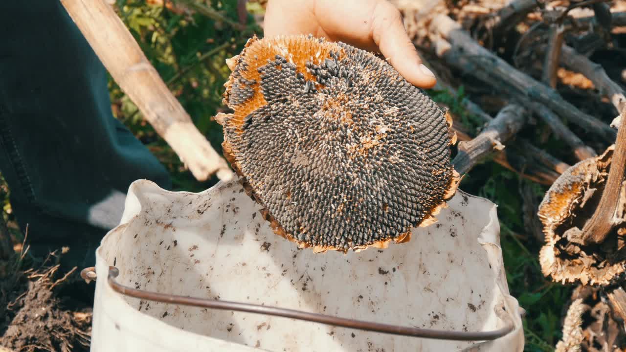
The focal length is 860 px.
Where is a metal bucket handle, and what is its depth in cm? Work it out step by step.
Pixel: (299, 313)
Opposite edges: (83, 275), (509, 332)
Apparent size = sqrt((509 - 83)^2 + (332 - 275)^2) = 430 px
Real size ≈ 24.6 cm
Distance from the camera = focal length * real size / apparent size = 860 * 24.6 / 430 = 49.2 cm
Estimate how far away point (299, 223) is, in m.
0.574
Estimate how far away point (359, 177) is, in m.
0.547
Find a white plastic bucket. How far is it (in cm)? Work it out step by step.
Pixel: (295, 280)
Opposite edges: (98, 271), (507, 290)
Apparent size = sqrt((507 - 98)^2 + (290 - 271)^2) = 409 px
Real size ≈ 33.6 cm
Distance from the camera = focal length * real size / apparent size = 860 * 33.6 / 409 = 70.7 cm
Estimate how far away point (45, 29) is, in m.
0.714
